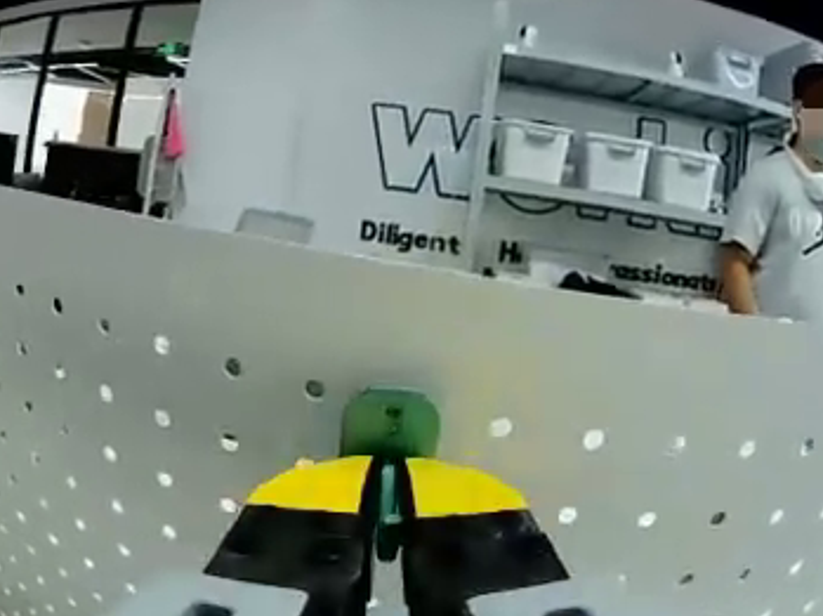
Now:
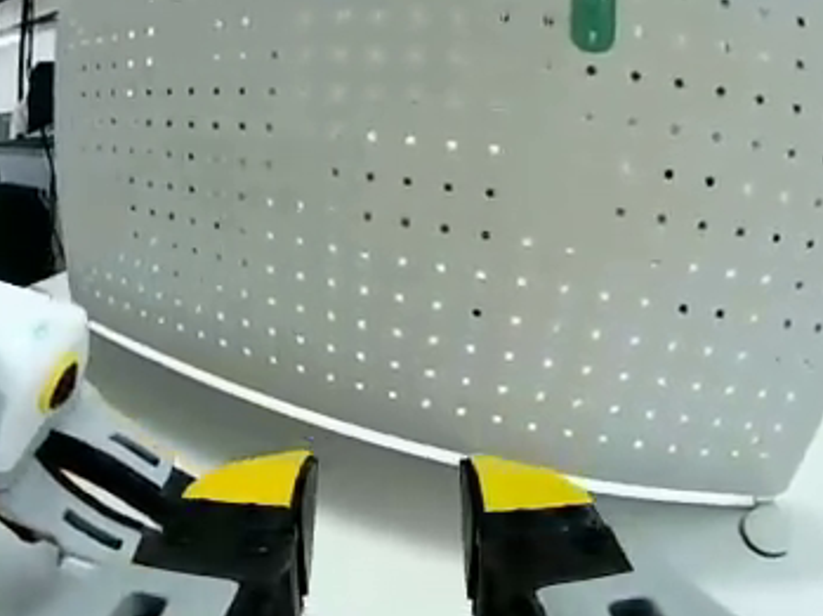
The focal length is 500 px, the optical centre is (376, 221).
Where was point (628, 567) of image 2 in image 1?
on the gripper
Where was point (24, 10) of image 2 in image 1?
out of view
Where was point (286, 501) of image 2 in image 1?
on the gripper
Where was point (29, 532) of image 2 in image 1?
out of view
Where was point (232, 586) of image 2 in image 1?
on the gripper
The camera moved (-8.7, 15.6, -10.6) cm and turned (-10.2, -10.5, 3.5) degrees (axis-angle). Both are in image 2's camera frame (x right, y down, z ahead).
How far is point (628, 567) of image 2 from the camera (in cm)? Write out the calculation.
In image 1: it moves with the camera, so can't triangulate
Depth by eye: about 5.4 cm
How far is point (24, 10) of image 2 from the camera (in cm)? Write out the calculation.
In image 1: out of view, so can't triangulate
Depth by eye: about 434.6 cm
